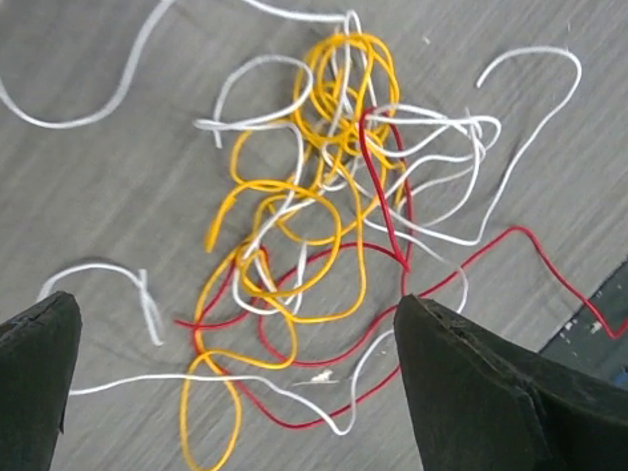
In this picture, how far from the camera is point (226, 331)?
26.6 cm from the camera.
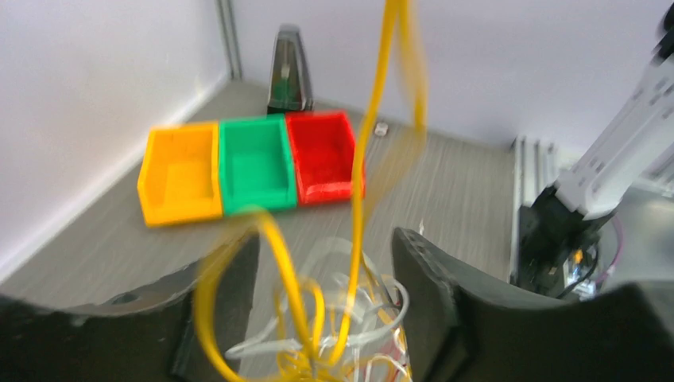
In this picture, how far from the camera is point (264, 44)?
84.3 cm from the camera.
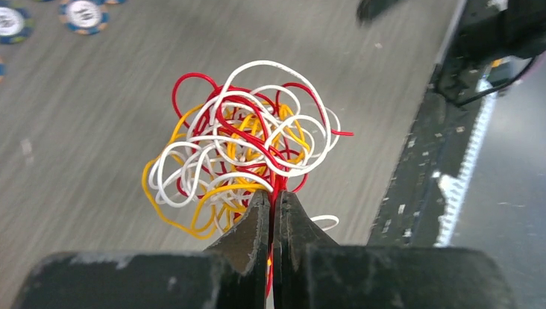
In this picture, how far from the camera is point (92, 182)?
31.3 cm from the camera.
